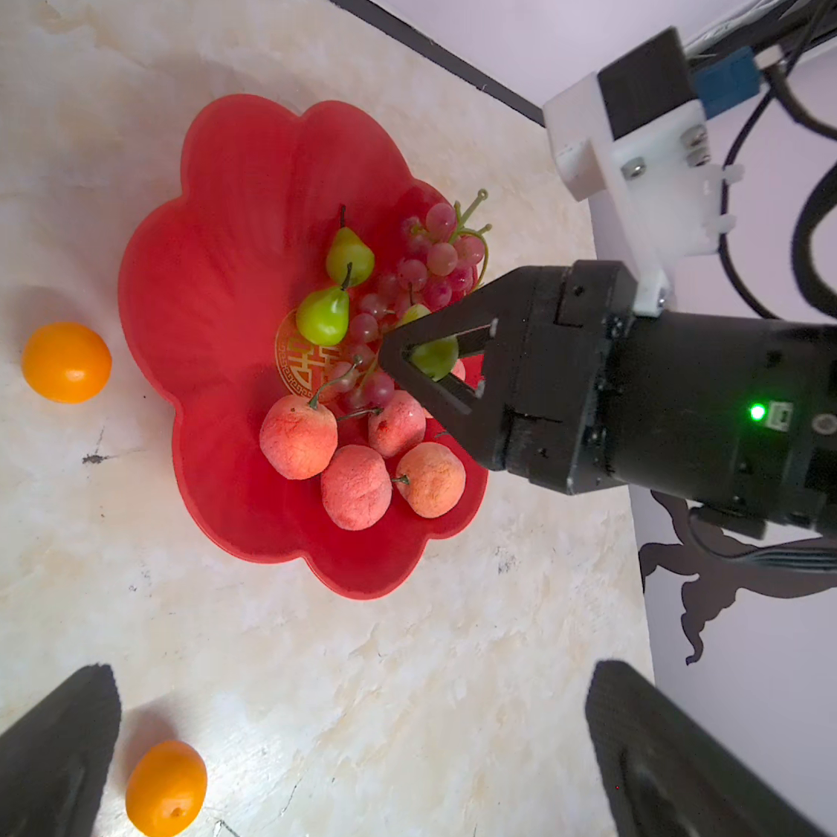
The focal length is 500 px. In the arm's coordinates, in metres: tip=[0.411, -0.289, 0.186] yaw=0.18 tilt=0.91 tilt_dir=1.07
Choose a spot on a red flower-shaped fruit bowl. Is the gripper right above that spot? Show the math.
Red flower-shaped fruit bowl: at (224, 259)
Spot straight below the gripper: (102, 597)
Gap right in the picture ≈ 0.044 m
Gap up in the picture ≈ 0.161 m
Picture right, in the arm's axes = (cos(yaw), sin(yaw)) = (cos(0.18), sin(0.18)) = (0.984, 0.179)
Picture up, in the arm's axes = (-sin(yaw), cos(yaw)) = (-0.179, 0.984)
Move = gap right * picture right + gap up * picture up = 0.044 * (0.984, 0.179) + 0.161 * (-0.179, 0.984) = (0.014, 0.166) m
New position = tip + move = (0.411, -0.289) + (0.014, 0.166) = (0.425, -0.123) m
Length of the move = sqrt(0.014^2 + 0.166^2) = 0.167 m
Lined up (within 0.02 m)? 0.167 >= 0.02, so no
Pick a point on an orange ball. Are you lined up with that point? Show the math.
Orange ball: at (66, 362)
Spot straight below the gripper: (102, 597)
Gap right in the picture ≈ -0.028 m
Gap up in the picture ≈ 0.090 m
Picture right, in the arm's axes = (cos(yaw), sin(yaw)) = (cos(0.18), sin(0.18)) = (0.984, 0.179)
Picture up, in the arm's axes = (-sin(yaw), cos(yaw)) = (-0.179, 0.984)
Move = gap right * picture right + gap up * picture up = -0.028 * (0.984, 0.179) + 0.090 * (-0.179, 0.984) = (-0.044, 0.084) m
New position = tip + move = (0.411, -0.289) + (-0.044, 0.084) = (0.367, -0.205) m
Length of the move = sqrt((-0.044)^2 + 0.084^2) = 0.095 m
Lined up (within 0.02 m)? 0.095 >= 0.02, so no
